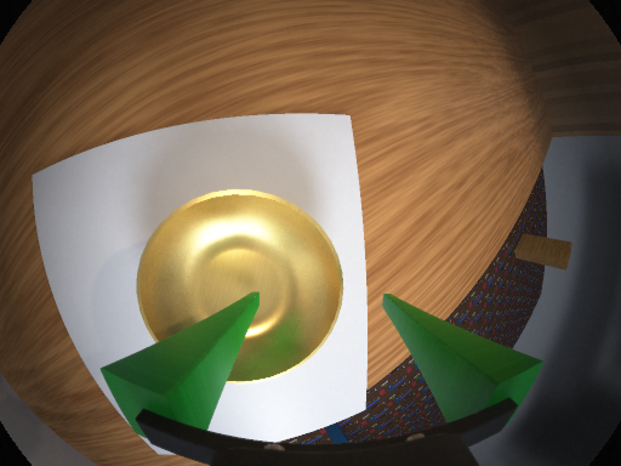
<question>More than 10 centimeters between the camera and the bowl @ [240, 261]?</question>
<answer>Yep</answer>
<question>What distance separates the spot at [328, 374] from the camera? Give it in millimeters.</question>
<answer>Close to 220 millimeters.</answer>
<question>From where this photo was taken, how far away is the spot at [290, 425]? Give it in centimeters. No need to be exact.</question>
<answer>Around 22 centimeters.</answer>
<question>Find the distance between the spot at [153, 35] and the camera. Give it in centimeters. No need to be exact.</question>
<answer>11 centimeters from the camera.</answer>
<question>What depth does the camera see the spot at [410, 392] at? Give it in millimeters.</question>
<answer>I'd say 1502 millimeters.</answer>
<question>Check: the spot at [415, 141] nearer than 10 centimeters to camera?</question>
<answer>Nope</answer>
